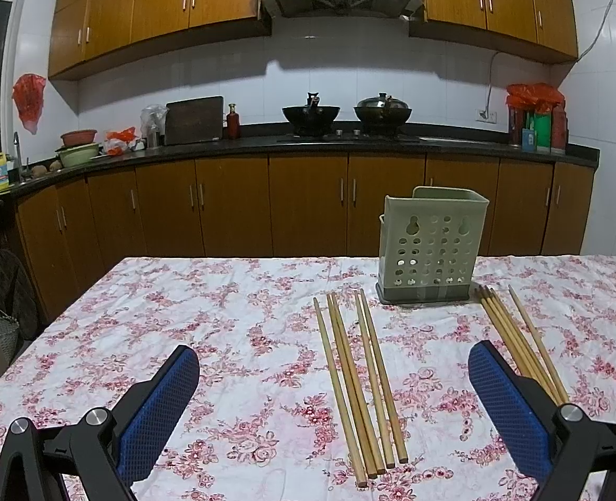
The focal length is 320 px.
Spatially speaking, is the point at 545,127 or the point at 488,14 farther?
the point at 545,127

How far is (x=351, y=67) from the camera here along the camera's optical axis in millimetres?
1830

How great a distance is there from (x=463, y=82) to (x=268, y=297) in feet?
6.900

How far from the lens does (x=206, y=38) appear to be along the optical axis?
167.4cm

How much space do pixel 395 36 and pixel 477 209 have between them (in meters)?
1.947

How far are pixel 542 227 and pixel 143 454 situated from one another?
2.048 m

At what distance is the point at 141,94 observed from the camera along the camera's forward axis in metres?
1.944

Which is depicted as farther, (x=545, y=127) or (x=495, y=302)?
(x=545, y=127)

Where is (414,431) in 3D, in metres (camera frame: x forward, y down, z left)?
(0.229, 0.150, -0.086)

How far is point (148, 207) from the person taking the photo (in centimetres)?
163.9

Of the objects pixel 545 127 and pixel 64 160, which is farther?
pixel 64 160

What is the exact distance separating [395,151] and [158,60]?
1.783 m

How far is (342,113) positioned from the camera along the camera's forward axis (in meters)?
1.938

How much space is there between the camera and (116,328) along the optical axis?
1.206ft

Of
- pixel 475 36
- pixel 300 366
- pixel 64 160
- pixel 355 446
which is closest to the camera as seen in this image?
pixel 355 446

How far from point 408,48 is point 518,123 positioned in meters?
0.895

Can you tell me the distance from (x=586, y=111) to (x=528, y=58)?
59.3 cm

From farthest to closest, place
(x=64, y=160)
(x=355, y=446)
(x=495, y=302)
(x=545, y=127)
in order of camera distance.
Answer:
(x=64, y=160)
(x=545, y=127)
(x=495, y=302)
(x=355, y=446)

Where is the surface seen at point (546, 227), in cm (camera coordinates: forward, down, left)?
(153.4, -14.3, -139.9)

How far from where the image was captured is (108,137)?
1944mm

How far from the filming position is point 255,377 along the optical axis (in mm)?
301

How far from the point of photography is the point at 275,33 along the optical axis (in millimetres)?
1772

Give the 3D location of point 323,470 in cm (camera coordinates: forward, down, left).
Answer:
(20.1, 16.3, -0.8)
